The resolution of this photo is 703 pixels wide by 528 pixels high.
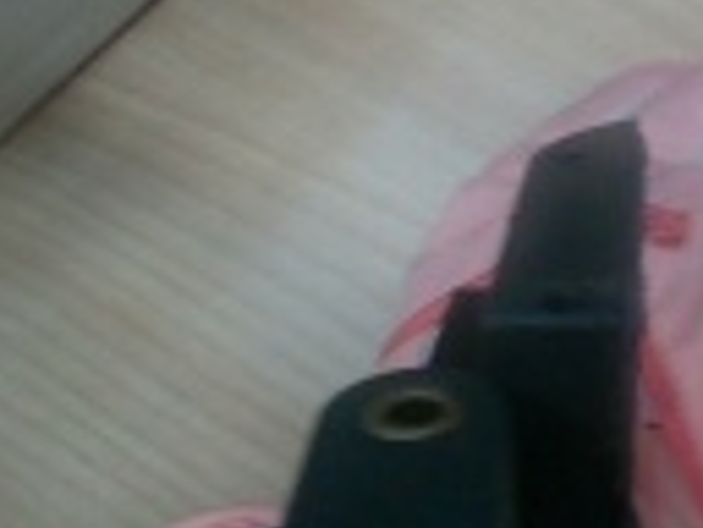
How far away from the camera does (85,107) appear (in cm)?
29.5

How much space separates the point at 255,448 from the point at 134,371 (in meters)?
0.031

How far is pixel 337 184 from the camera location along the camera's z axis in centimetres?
26.9

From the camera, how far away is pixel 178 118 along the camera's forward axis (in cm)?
28.8

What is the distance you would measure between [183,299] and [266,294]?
17 mm

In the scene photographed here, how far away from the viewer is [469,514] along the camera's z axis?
0.210 feet

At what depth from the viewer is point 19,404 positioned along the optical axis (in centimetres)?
26.0

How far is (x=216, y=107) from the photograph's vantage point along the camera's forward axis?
287 mm

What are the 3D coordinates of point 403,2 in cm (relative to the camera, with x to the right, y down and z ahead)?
(1.3, -6.3, 29.1)

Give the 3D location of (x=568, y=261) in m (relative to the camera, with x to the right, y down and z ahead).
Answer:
(0.015, 0.000, 0.080)

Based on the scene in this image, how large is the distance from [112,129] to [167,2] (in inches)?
1.50

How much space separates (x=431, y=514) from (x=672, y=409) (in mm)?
65

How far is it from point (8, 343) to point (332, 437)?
20.7cm

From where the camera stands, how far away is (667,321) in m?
0.131

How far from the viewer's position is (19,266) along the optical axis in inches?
10.89

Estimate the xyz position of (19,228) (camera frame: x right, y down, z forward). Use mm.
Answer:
(-68, -8, 282)

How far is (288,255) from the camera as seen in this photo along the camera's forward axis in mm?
263
